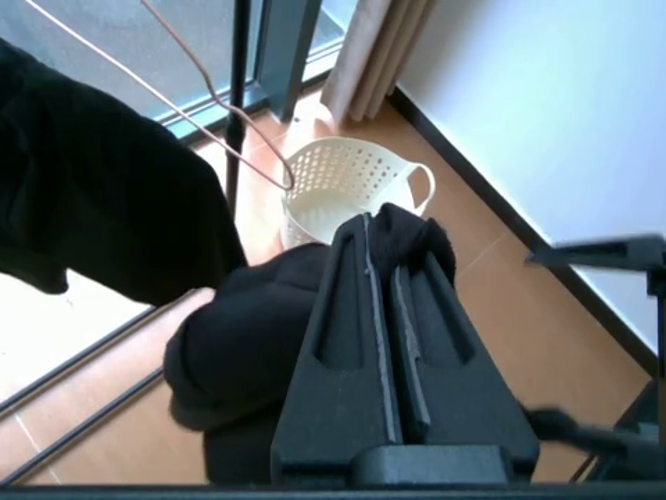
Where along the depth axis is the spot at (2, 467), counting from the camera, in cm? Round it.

about 123 centimetres

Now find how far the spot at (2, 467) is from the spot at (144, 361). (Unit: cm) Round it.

about 44 centimetres

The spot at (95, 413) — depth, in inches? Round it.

about 52 inches

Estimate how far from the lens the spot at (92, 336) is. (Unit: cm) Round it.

about 141 centimetres

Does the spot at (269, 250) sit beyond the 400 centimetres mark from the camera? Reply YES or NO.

NO

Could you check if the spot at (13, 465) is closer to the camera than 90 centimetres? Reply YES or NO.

NO

